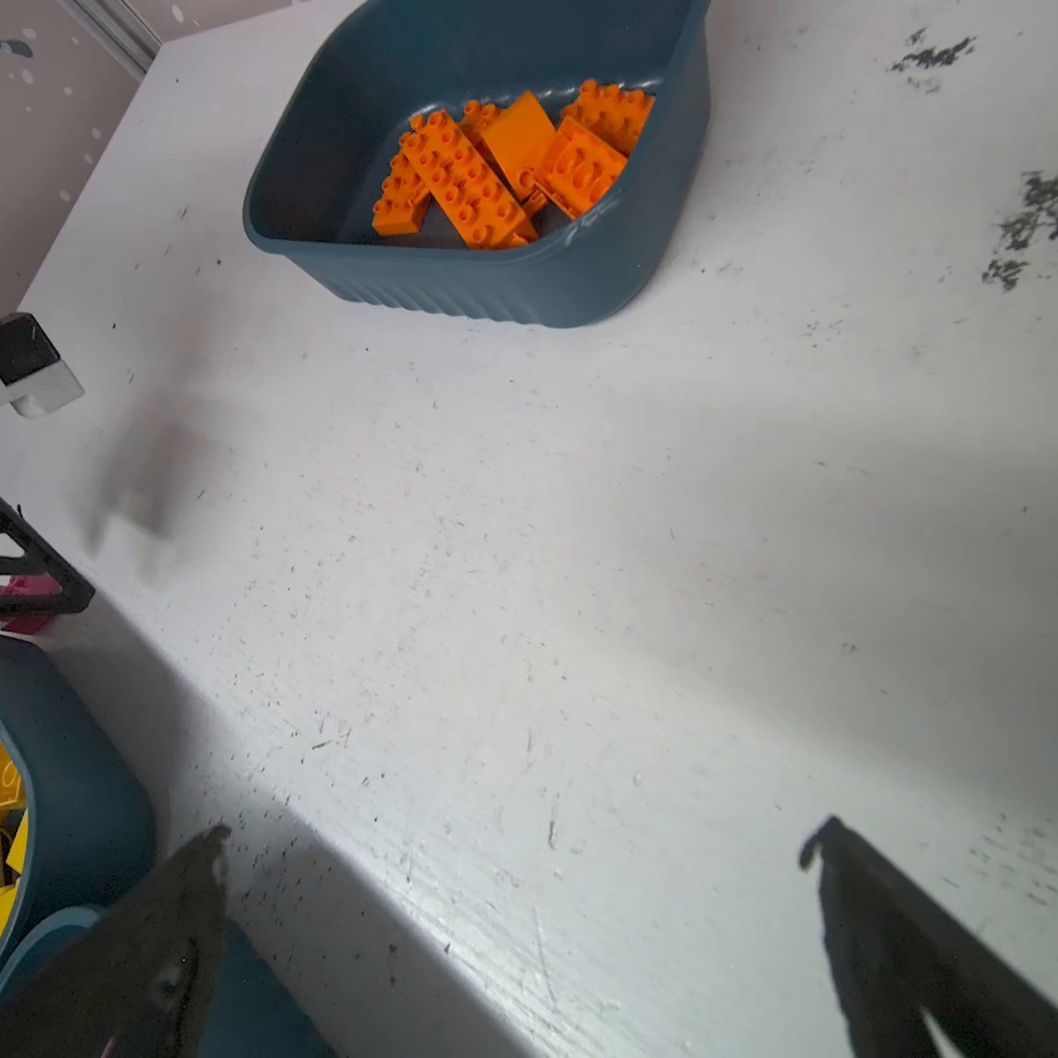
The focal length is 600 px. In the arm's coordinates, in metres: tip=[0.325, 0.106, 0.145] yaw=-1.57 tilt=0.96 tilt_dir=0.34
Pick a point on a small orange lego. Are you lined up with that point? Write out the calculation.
Small orange lego: at (519, 134)
Where the gripper would land if it went straight down: (687, 826)
Error right in the image ≈ -0.040 m
Error up in the image ≈ 0.301 m
Image right, in the arm's axes = (cos(yaw), sin(yaw)) = (cos(-1.57), sin(-1.57)) = (0.001, -1.000)
Image up, in the arm's axes = (-sin(yaw), cos(yaw)) = (1.000, 0.001)
Move = error right × image right + error up × image up = -0.040 × (0.001, -1.000) + 0.301 × (1.000, 0.001) = (0.301, 0.040) m
Target = tip + move = (0.325, 0.106) + (0.301, 0.040) = (0.626, 0.146) m
Distance to move = √(0.301² + 0.040²) = 0.304 m
Lined up (within 0.02 m)? 0.304 ≥ 0.02, so no
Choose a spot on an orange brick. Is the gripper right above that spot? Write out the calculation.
Orange brick: at (577, 170)
Where the gripper would land if it went straight down: (687, 826)
Error right in the image ≈ -0.011 m
Error up in the image ≈ 0.262 m
Image right, in the arm's axes = (cos(yaw), sin(yaw)) = (cos(-1.57), sin(-1.57)) = (0.001, -1.000)
Image up, in the arm's axes = (-sin(yaw), cos(yaw)) = (1.000, 0.001)
Move = error right × image right + error up × image up = -0.011 × (0.001, -1.000) + 0.262 × (1.000, 0.001) = (0.262, 0.011) m
Target = tip + move = (0.325, 0.106) + (0.262, 0.011) = (0.587, 0.117) m
Distance to move = √(0.262² + 0.011²) = 0.262 m
Lined up (within 0.02 m)? 0.262 ≥ 0.02, so no
